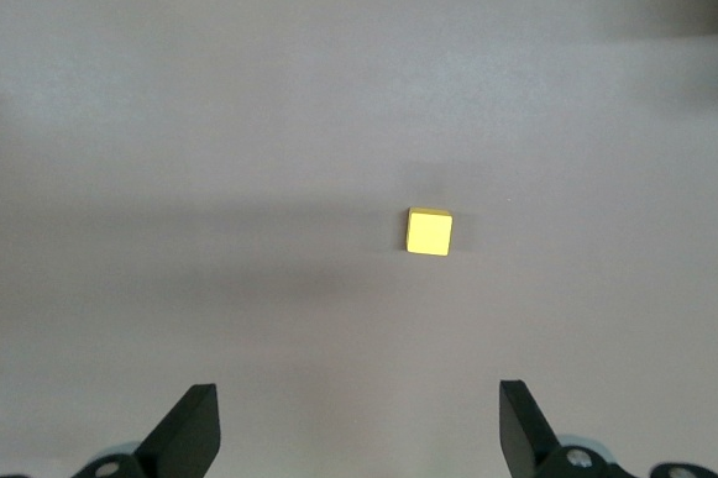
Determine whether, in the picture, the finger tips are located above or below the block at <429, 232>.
The finger tips appear below the block at <429, 232> in the picture.
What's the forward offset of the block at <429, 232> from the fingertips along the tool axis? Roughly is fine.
42 cm from the fingertips.
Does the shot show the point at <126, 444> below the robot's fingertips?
Yes.
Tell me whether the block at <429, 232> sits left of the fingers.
No.
